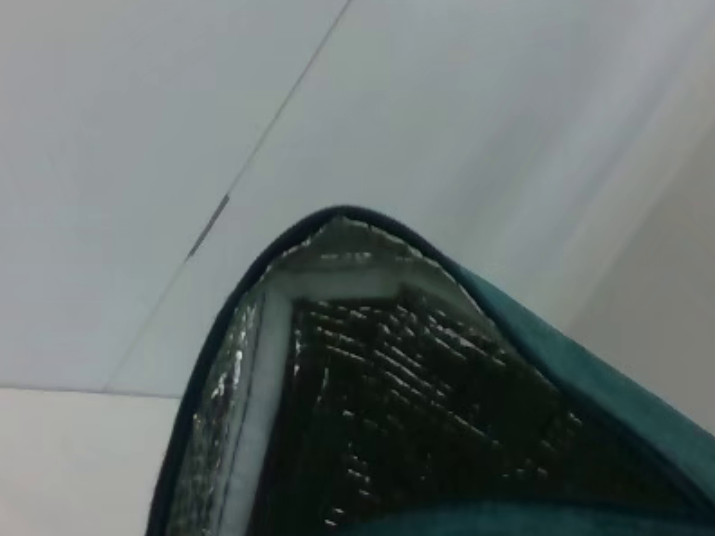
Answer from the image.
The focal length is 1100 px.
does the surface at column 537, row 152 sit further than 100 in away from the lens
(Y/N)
N
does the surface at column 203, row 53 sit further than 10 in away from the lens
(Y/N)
Y
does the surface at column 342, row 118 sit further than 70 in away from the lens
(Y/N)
N
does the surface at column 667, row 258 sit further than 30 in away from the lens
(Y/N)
Y
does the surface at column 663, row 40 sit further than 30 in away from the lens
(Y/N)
Y
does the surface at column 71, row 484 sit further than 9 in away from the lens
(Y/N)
Y
